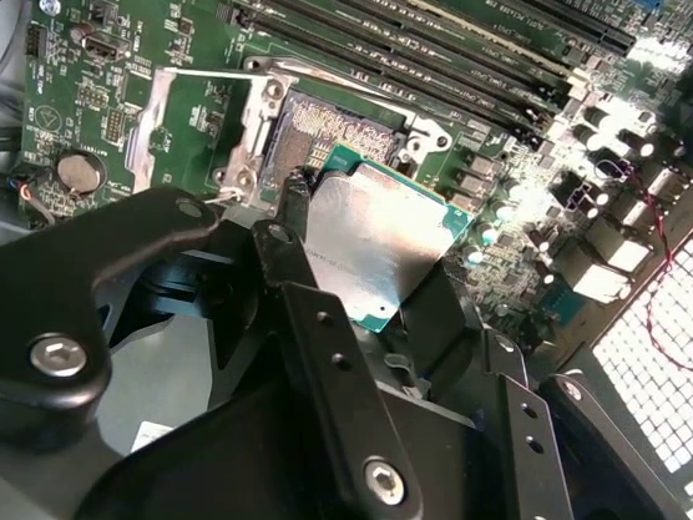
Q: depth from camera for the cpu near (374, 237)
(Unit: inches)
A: It's 5.7 inches away.
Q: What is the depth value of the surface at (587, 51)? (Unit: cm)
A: That's 21.9 centimetres.
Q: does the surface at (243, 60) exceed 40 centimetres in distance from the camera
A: No.
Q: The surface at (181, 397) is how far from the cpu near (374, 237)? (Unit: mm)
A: They're about 122 millimetres apart.
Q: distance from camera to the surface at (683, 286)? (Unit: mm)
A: Depth: 227 millimetres.
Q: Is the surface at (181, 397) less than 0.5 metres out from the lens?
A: Yes.
